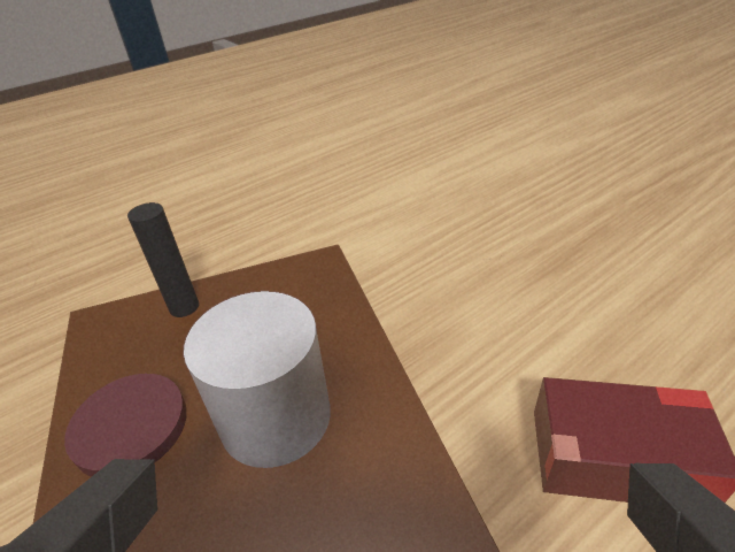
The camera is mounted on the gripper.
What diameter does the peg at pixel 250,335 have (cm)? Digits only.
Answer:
5.0
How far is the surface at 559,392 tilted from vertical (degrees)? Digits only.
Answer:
90
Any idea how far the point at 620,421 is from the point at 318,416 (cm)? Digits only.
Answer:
12.4
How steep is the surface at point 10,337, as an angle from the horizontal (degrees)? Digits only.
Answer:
0
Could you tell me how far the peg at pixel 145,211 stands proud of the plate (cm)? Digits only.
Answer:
6.5
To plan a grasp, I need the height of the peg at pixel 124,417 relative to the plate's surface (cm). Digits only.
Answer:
0.7
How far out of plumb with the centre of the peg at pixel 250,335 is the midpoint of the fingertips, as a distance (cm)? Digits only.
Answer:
9.2
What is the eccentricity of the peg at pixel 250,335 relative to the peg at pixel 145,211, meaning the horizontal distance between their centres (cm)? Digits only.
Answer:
9.9
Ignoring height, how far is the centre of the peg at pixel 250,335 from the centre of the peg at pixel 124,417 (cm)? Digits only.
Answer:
6.6
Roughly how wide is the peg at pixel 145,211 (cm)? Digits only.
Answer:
1.7
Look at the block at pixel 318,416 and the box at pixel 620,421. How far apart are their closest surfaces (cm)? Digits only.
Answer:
3.5
